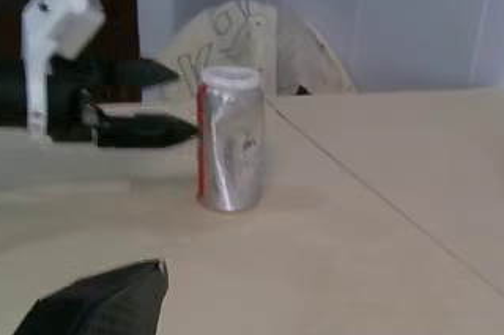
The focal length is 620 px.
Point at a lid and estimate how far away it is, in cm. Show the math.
Location: (221, 77)
Endpoints: (202, 78), (260, 78)
Apparent size = 260 - 202 = 58 px
Physical size ≈ 4.3 cm
Distance = focal length * physical size / apparent size = 620 * 4.3 / 58 = 46.0 cm
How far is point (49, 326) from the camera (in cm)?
7.2
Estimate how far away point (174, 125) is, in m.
0.490
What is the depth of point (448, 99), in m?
0.864
